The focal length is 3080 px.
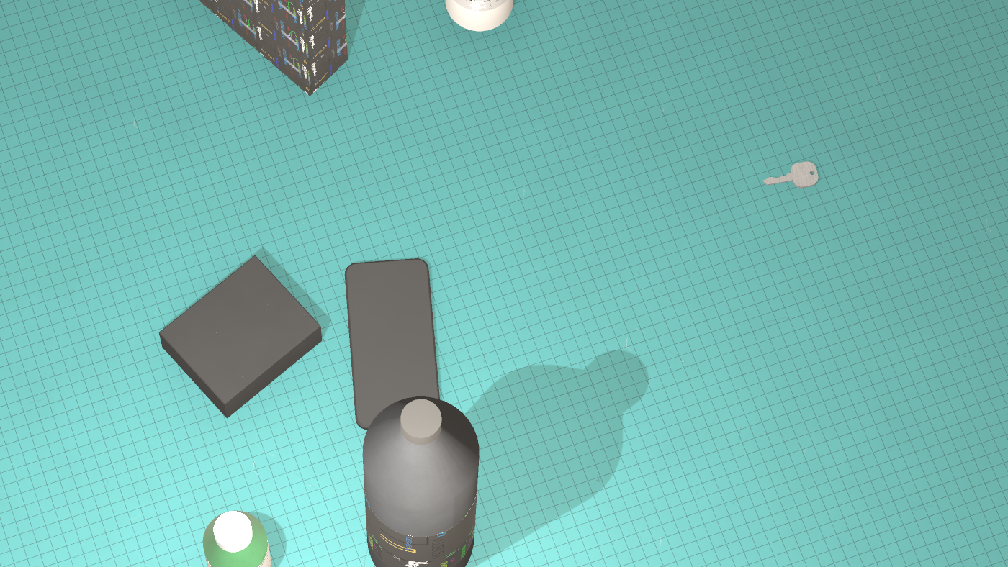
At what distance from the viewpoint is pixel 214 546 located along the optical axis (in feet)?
7.98

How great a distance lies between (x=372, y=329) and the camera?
8.491ft

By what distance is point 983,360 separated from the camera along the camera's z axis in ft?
8.53

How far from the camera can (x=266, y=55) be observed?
8.780 ft

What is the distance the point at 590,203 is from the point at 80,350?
17.78 inches

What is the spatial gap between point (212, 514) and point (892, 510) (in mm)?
563

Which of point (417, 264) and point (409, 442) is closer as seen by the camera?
point (409, 442)

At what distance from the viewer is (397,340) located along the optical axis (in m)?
2.58

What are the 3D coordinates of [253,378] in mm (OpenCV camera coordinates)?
(-207, 78, 2538)

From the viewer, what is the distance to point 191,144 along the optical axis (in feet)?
8.71

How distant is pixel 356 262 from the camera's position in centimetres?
261.1

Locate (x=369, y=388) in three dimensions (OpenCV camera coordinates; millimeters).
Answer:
(-112, 88, 2569)

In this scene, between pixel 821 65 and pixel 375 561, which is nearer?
pixel 375 561

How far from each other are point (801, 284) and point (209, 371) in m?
0.51

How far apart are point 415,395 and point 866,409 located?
37.9 centimetres

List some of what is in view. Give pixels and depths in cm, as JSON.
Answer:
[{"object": "bottle", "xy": [420, 485], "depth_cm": 228.4}, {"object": "key", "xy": [798, 175], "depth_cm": 265.5}]

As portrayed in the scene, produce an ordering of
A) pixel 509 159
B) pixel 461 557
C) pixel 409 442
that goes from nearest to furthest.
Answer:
1. pixel 409 442
2. pixel 461 557
3. pixel 509 159

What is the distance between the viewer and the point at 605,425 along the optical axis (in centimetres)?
257.2
